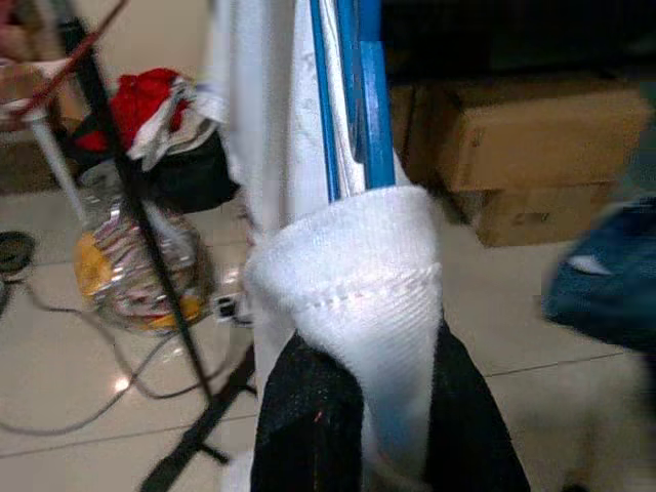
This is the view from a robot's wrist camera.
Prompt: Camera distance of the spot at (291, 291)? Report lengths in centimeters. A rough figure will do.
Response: 7 centimeters

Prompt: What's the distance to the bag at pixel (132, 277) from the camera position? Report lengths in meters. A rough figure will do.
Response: 1.00 meters

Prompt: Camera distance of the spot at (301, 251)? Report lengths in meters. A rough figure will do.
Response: 0.07 meters

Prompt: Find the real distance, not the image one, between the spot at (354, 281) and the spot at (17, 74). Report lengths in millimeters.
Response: 1422 millimeters

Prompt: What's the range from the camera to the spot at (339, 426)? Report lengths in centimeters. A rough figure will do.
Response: 6 centimeters

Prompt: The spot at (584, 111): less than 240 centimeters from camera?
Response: yes

